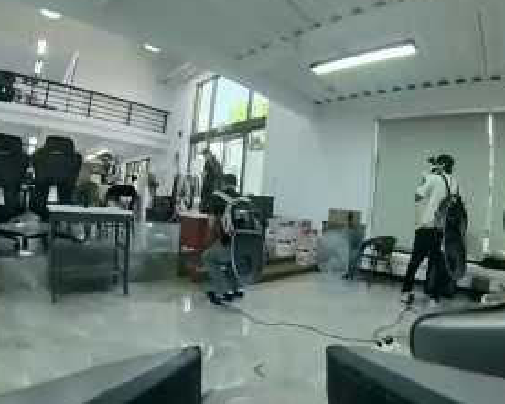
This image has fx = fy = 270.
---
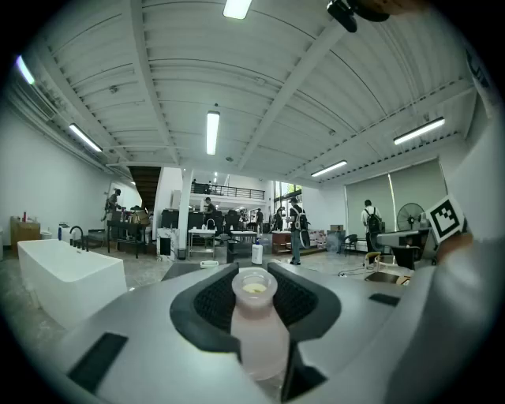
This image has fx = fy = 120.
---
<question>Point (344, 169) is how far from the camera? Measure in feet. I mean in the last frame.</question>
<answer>Roughly 14.3 feet.</answer>
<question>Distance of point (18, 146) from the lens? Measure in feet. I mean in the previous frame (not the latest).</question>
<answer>Roughly 9.0 feet.</answer>
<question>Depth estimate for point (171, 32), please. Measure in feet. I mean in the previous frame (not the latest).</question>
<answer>Roughly 11.7 feet.</answer>
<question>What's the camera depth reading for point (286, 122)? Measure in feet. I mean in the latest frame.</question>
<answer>Roughly 7.8 feet.</answer>
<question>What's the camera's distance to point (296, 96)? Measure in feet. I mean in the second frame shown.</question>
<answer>Roughly 5.5 feet.</answer>
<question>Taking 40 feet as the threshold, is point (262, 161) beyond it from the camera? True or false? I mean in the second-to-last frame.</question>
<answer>False.</answer>
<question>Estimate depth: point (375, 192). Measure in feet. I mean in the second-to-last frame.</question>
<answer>Roughly 17.3 feet.</answer>
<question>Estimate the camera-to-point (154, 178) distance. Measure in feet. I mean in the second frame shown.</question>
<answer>Roughly 13.8 feet.</answer>
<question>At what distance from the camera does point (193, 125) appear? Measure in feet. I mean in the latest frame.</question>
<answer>Roughly 8.0 feet.</answer>
